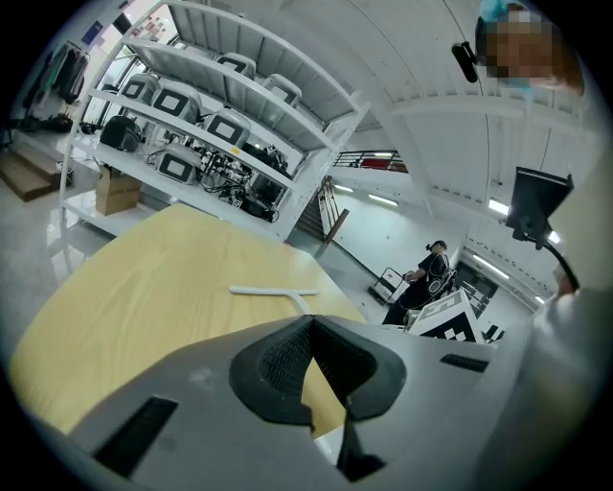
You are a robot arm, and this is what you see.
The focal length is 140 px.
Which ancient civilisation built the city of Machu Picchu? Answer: Machu Picchu was built by the Inca, in what is now Peru.
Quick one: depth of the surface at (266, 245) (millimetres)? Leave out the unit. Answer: 518
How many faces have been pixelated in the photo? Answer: One
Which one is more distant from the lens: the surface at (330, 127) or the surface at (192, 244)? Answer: surface at (330, 127)
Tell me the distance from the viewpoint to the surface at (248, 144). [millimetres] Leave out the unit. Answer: 978
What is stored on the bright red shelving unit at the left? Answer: The shelving unit is white rather than red, and it holds grey and black equipment.
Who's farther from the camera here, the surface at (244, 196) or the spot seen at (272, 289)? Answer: surface at (244, 196)
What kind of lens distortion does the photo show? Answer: Curved, fisheye-style distortion
